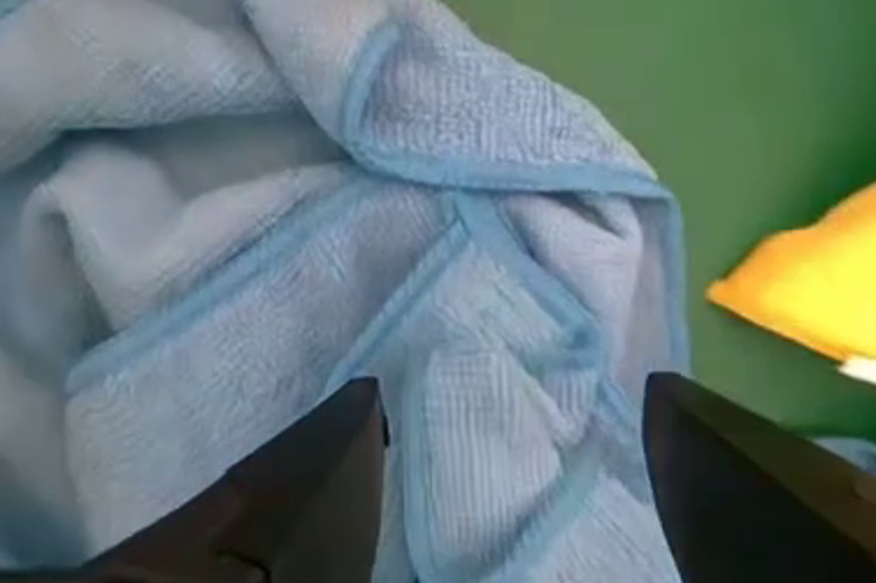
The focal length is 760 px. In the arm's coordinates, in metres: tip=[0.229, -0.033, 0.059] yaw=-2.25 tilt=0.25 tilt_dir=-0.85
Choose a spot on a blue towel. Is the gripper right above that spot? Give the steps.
Blue towel: pixel (391, 319)
Spot straight below the gripper: (482, 364)
Gap right in the image ≈ -0.018 m
Gap up in the image ≈ 0.010 m
Image right, in the arm's axes = (cos(yaw), sin(yaw)) = (cos(-2.25), sin(-2.25)) = (-0.628, -0.778)
Image up, in the arm's axes = (-sin(yaw), cos(yaw)) = (0.778, -0.628)
Move = gap right * image right + gap up * image up = -0.018 * (-0.628, -0.778) + 0.010 * (0.778, -0.628) = (0.019, 0.008) m
Goal = tip + move = (0.229, -0.033) + (0.019, 0.008) = (0.248, -0.025) m
Distance to move = sqrt(0.019^2 + 0.008^2) = 0.021 m
Lined up (within 0.02 m)? 0.021 >= 0.02, so no
